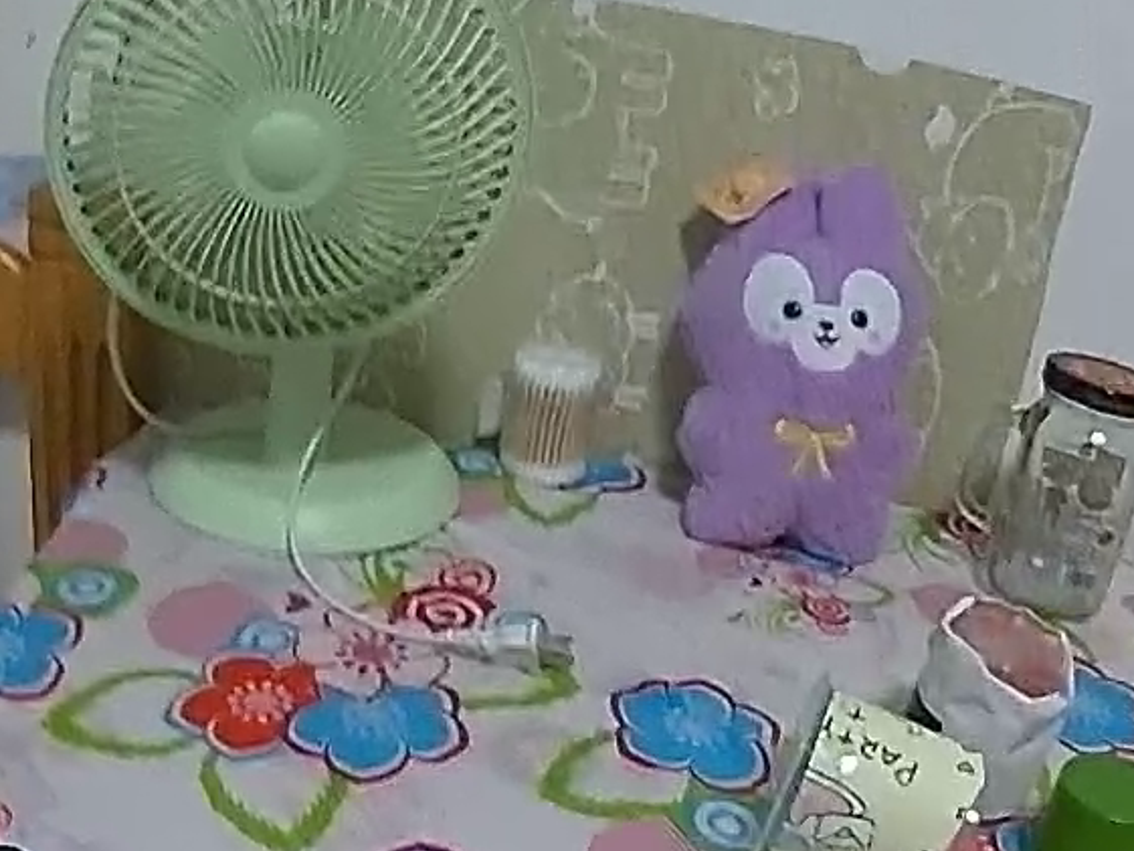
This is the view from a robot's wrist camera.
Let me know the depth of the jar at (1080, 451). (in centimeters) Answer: Somewhere near 65.7 centimeters.
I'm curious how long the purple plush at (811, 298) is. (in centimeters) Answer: Maybe 21.2 centimeters.
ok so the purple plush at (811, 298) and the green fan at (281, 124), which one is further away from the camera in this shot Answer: Farther: the purple plush
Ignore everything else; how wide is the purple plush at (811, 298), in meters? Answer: Just about 0.119 meters.
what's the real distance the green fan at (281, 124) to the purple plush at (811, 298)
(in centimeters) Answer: They're about 32.2 centimeters apart.
